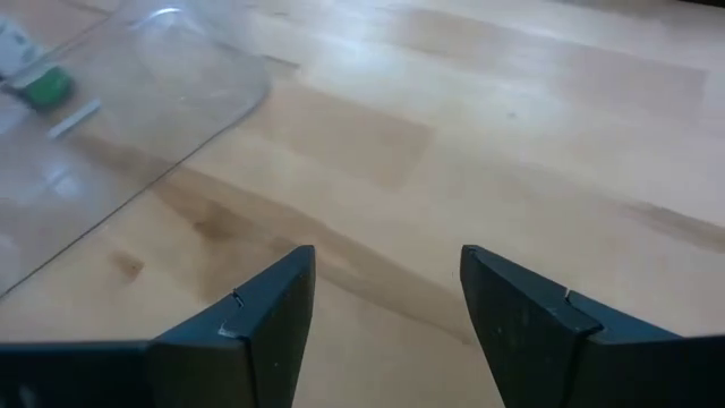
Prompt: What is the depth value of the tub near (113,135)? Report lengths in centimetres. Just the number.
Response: 22.6

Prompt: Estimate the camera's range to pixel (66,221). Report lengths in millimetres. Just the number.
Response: 201

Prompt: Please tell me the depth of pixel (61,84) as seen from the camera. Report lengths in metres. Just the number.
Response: 0.243

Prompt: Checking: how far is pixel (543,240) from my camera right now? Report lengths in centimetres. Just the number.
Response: 15.9

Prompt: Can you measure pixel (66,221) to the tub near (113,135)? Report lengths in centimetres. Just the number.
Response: 5.9

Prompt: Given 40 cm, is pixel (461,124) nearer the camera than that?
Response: Yes

